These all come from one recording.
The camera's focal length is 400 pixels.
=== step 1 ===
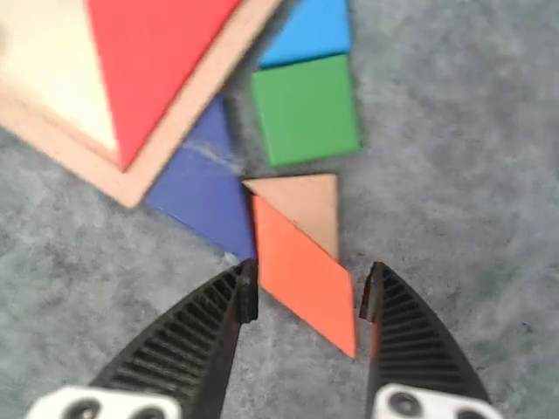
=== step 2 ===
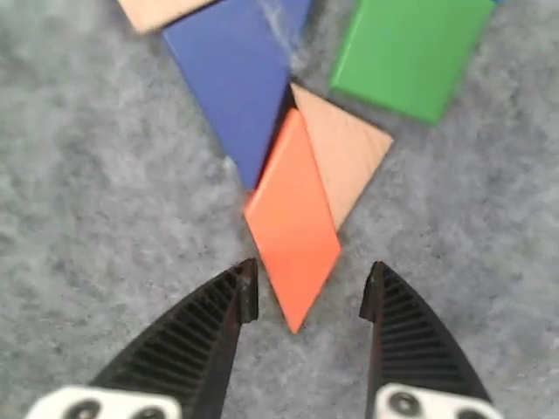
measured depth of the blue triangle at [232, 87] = 11.3 centimetres
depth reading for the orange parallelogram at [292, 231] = 13.2 centimetres
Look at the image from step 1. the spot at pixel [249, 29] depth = 14.5 centimetres
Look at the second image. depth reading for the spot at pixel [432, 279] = 15.6 centimetres
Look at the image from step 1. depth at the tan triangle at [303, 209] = 15.2 centimetres
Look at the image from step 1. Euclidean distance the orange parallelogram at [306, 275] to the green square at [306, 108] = 6.4 centimetres
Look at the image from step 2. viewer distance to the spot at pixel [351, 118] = 12.2 centimetres
